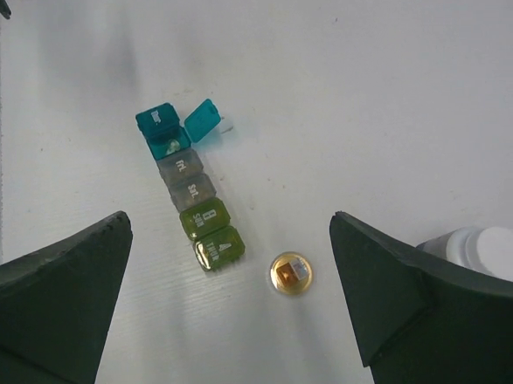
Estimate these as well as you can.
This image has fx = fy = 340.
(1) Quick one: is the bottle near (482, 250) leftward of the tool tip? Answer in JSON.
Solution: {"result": false}
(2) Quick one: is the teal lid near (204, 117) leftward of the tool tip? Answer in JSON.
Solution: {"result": true}
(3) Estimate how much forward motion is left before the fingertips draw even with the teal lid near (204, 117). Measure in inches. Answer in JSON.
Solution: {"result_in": 6.7}
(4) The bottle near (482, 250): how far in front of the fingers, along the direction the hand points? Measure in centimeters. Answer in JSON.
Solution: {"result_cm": 3.3}
